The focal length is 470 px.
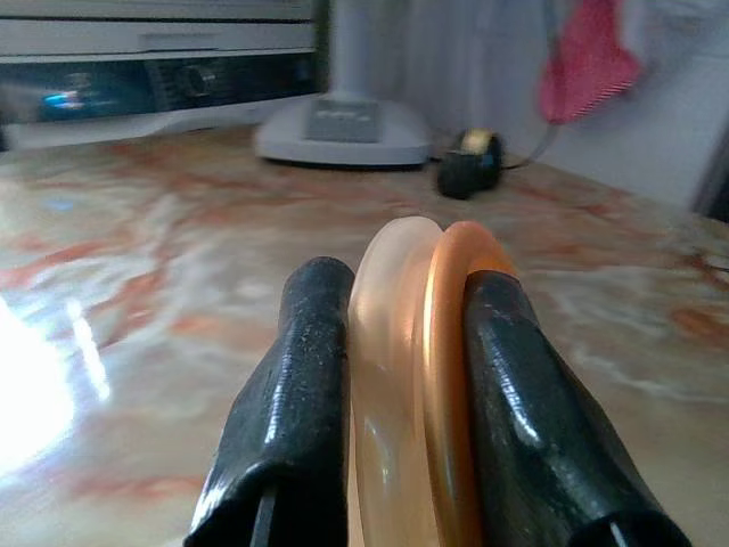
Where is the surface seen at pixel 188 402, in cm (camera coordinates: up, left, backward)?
(-7.2, 9.8, -25.4)

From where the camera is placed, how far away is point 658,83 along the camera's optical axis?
592mm

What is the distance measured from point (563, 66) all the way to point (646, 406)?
0.512m

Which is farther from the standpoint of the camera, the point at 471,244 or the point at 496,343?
the point at 471,244

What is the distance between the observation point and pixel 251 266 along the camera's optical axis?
1.252ft

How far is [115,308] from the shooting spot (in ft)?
1.055

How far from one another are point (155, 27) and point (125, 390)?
68.7 cm

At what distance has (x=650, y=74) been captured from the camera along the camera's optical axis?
582 mm

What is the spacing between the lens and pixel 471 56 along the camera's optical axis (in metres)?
0.726

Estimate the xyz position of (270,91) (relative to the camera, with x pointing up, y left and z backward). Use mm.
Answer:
(338, 182, -867)

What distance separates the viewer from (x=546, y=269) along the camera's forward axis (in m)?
0.401

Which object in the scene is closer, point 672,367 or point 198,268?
point 672,367

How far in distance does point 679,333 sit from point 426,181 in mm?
332

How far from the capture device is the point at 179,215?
454 millimetres

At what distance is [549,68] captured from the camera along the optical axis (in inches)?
25.42

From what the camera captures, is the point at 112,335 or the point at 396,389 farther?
the point at 112,335

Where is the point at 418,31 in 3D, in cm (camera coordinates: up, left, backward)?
(41.1, -8.7, -78.7)

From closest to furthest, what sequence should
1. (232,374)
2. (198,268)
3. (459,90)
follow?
(232,374), (198,268), (459,90)

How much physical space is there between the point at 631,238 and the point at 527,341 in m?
0.471

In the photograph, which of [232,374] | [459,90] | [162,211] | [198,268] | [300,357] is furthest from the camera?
[459,90]

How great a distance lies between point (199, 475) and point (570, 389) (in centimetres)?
20.5

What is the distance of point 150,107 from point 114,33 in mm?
113

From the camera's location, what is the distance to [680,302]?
368mm
